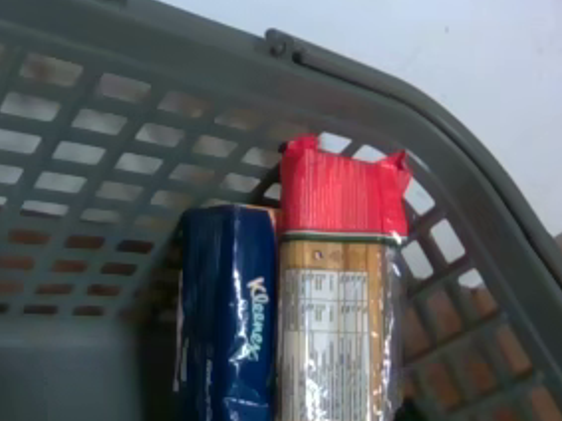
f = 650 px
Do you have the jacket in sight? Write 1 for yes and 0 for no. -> 0
